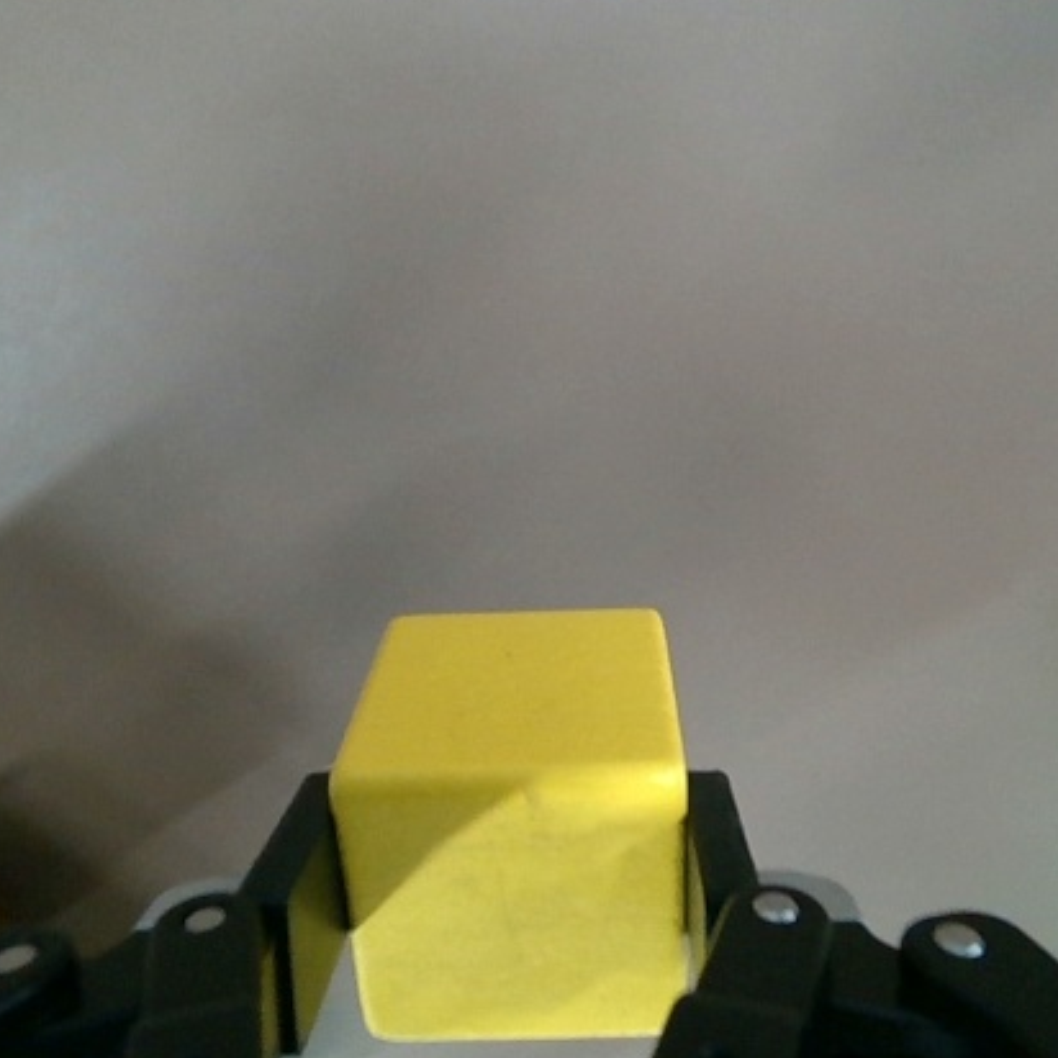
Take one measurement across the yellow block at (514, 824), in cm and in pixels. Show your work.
True size ~ 4.7 cm
Opposite edges: (340, 829), (682, 821)
Size in the image = sqrt((682 - 340)**2 + (829 - 821)**2) = 342 px
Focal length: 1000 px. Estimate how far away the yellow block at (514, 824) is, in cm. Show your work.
Distance from the camera = focal length * true size / size in the image = 1000 * 4.7 / 342 = 13.7 cm
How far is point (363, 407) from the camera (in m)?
0.406
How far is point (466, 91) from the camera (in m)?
0.352
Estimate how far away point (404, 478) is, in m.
0.422
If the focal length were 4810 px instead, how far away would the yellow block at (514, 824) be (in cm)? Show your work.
Distance from the camera = focal length * true size / size in the image = 4810 * 4.7 / 342 = 66.1 cm
